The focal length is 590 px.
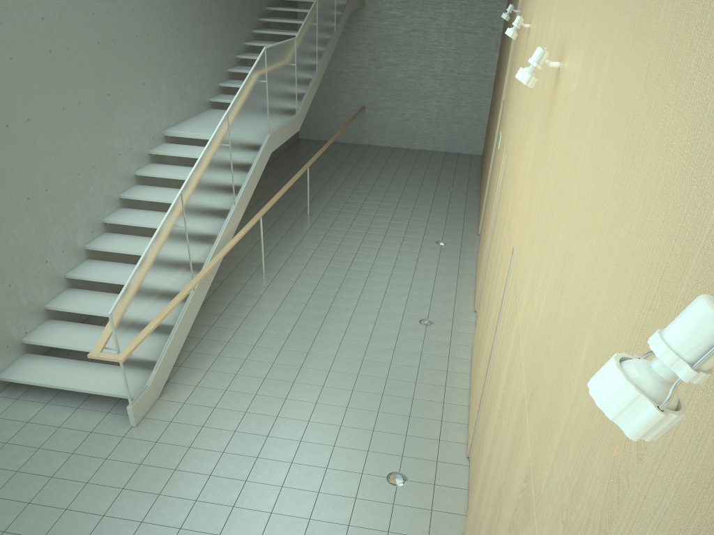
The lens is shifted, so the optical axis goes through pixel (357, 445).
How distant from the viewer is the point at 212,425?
572 centimetres

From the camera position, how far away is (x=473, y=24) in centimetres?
1321

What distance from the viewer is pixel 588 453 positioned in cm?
154

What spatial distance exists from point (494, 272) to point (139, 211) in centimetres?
478

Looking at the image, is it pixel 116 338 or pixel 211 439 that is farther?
pixel 211 439

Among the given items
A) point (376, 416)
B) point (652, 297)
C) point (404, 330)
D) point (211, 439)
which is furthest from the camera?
point (404, 330)

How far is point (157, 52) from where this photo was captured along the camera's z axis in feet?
26.1

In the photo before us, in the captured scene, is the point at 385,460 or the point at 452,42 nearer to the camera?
the point at 385,460

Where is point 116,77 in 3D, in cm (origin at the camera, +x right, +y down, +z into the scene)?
(-290, -443, 714)

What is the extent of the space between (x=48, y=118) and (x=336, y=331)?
12.2 feet

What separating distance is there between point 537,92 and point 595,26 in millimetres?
1949

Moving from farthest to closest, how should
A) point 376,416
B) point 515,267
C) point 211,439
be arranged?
point 376,416
point 211,439
point 515,267

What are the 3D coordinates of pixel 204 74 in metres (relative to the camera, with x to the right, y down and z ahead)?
(-2.43, -5.90, 9.45)

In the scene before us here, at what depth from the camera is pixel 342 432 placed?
18.8 ft

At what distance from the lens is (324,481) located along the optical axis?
17.0ft

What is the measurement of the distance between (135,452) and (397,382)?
279 centimetres

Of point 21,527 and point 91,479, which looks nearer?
point 21,527

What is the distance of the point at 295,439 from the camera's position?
562cm

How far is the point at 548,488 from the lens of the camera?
194 cm

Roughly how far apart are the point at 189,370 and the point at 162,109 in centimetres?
443

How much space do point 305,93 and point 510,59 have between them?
3282 millimetres

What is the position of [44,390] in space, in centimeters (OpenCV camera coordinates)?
(-319, -55, 605)

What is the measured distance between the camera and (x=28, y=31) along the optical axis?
5.65 metres
